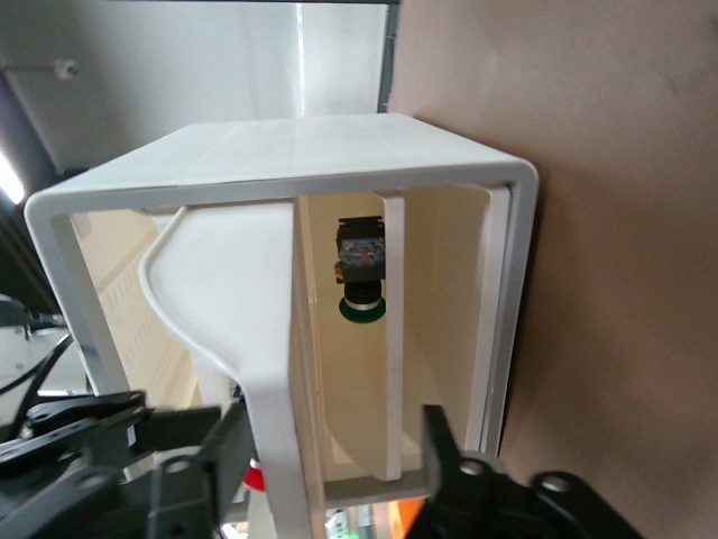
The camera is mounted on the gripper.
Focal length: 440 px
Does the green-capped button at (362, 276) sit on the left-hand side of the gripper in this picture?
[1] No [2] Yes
[1] No
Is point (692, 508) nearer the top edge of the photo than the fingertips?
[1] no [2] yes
[1] no
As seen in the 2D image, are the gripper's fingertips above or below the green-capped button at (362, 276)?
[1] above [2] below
[2] below
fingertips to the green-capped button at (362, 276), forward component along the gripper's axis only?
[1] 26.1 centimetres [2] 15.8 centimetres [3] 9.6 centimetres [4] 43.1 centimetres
[2] 15.8 centimetres
